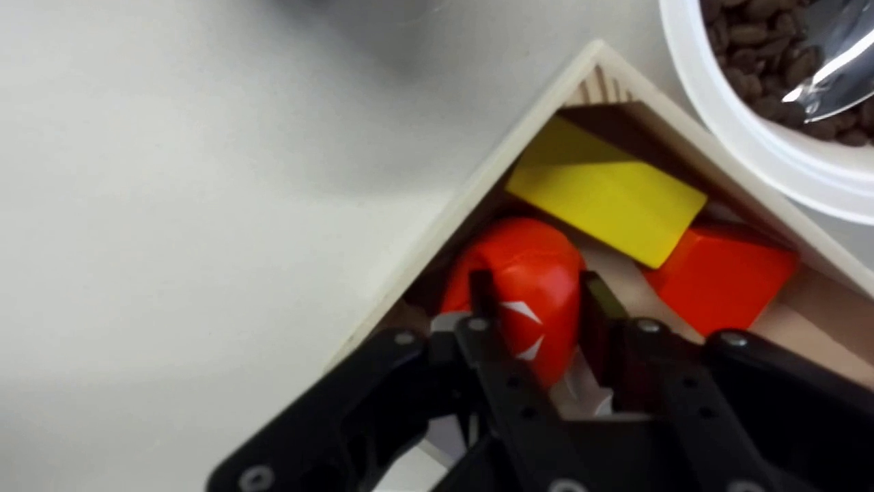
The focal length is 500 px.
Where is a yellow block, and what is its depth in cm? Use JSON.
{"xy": [608, 191], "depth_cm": 16.7}
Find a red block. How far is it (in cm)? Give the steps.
Location: (720, 273)
Endpoints: (680, 316), (753, 231)
Apparent size = √((753 − 680)² + (316 − 231)²) = 112 px
Physical size ≈ 3.6 cm
Distance from the camera = focal length × physical size ÷ apparent size = 500 × 3.6 ÷ 112 = 16.1 cm
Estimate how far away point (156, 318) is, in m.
0.247
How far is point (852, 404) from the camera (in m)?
0.097
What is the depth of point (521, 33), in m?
0.188
